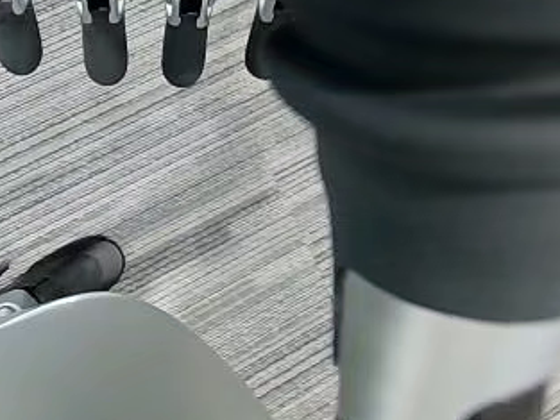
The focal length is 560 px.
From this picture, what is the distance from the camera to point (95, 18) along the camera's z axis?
0.17 m

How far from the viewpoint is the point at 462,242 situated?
9.2cm

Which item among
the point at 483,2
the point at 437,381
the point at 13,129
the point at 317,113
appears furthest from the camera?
the point at 13,129

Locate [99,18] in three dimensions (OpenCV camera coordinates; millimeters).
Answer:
(-58, -62, 171)

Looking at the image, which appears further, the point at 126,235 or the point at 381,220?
the point at 126,235

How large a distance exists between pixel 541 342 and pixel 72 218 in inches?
21.47

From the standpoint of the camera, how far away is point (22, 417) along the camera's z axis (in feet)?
0.40

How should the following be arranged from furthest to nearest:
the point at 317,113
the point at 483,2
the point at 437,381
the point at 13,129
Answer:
the point at 13,129, the point at 437,381, the point at 317,113, the point at 483,2

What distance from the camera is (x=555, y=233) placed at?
0.09m

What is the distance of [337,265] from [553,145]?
0.04 meters

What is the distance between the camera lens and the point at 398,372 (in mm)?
113

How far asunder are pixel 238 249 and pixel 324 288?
11.3 centimetres

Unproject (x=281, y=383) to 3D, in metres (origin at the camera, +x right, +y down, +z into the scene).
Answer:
(-0.001, 0.197, 0.658)

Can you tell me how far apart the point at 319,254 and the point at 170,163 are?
0.20m

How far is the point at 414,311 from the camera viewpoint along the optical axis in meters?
0.10

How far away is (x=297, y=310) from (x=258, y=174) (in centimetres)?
16.3

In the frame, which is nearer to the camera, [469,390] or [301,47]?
[301,47]

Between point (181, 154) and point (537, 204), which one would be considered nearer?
point (537, 204)

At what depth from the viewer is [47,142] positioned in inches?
22.40

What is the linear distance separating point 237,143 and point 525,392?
21.39 inches

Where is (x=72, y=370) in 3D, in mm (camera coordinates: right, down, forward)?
(-49, 39, 129)

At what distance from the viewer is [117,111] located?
592 millimetres

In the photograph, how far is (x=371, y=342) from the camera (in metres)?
0.11
